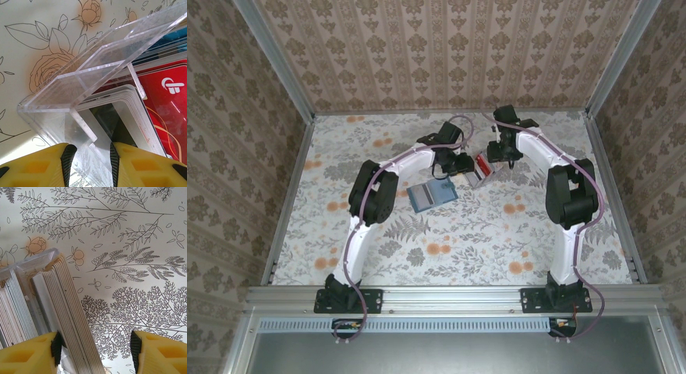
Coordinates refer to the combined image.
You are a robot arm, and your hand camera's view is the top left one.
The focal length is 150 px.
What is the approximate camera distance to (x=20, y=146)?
96 millimetres

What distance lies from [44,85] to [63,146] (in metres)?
0.042

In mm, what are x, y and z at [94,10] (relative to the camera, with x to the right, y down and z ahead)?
(1, -63, 114)

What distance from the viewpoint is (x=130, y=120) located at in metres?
0.077

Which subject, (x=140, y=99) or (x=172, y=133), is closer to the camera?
(x=140, y=99)

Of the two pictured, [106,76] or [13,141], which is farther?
[13,141]

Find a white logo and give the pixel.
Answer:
(173, 85)

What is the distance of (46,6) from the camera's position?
93 millimetres

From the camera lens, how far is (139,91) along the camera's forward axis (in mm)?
72

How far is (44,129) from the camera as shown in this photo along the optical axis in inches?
3.92

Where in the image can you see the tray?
(78,81)

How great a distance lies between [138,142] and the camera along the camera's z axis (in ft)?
0.281

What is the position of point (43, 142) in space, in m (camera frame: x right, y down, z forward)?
(-0.035, 0.034, 0.105)

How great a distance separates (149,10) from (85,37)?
7.9 centimetres

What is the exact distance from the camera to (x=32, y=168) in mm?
69

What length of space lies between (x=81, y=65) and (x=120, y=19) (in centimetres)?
6.3

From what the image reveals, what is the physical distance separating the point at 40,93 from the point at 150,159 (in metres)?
0.073

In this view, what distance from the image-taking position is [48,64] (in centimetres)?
10.0
